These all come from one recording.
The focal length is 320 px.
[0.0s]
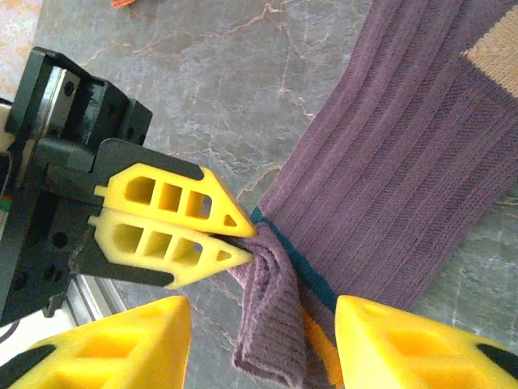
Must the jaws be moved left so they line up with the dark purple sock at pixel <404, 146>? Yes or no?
No
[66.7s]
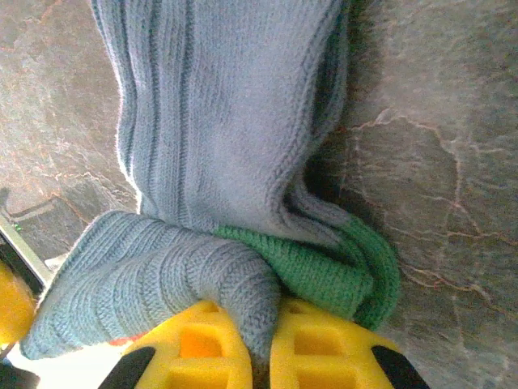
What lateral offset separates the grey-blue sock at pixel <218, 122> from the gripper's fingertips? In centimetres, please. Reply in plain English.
Around 1.3 cm to the left.
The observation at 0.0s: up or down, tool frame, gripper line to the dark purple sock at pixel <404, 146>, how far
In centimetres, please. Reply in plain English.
Move 3.2 cm up.
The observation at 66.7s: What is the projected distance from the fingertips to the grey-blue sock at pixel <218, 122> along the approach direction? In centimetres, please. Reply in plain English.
Estimated 2.0 cm.
